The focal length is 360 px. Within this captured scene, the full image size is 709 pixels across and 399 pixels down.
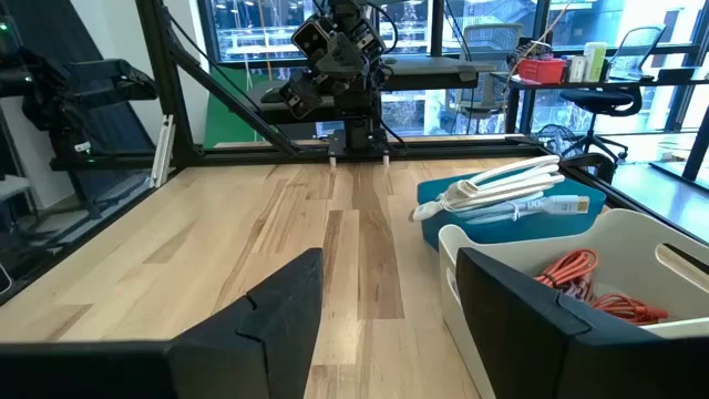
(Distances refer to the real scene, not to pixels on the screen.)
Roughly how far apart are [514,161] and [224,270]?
56.6 centimetres

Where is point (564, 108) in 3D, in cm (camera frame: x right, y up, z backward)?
(182.9, 83.3, -323.2)

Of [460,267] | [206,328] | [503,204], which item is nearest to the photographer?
[206,328]

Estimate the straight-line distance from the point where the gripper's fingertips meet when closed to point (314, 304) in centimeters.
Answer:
3.0

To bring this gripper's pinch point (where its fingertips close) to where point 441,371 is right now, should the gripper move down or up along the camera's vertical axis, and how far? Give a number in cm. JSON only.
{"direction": "down", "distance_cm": 11.2}

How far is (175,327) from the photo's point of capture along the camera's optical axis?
32.2cm

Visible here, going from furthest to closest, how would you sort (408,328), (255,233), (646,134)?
(646,134) → (255,233) → (408,328)

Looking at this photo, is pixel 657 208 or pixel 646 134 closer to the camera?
pixel 657 208

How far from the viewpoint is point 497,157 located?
0.723 meters

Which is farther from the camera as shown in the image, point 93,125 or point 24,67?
point 93,125

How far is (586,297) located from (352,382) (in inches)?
8.57

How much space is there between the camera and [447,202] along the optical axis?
36.7 cm

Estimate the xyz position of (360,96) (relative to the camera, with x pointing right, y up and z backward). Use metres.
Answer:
(-0.003, 0.192, -0.669)

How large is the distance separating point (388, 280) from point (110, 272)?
12.38 inches

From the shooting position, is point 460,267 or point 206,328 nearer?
point 206,328

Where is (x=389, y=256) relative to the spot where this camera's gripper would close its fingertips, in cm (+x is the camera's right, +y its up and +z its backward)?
(2.1, -4.7, -30.9)

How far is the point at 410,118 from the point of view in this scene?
124.41 inches

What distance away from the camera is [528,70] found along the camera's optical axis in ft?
7.031

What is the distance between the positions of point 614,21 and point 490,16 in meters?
1.116

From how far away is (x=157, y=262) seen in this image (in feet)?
1.378

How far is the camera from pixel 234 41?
328.2cm

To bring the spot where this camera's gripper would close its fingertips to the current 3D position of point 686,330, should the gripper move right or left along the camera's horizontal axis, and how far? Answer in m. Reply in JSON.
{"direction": "right", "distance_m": 0.172}

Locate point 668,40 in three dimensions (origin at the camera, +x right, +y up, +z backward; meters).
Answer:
(2.787, 1.454, -3.246)

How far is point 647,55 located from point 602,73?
116.0 centimetres

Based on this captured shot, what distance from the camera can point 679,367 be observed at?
40 mm

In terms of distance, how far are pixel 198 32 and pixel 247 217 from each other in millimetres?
3280

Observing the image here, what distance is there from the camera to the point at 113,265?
1.363 ft
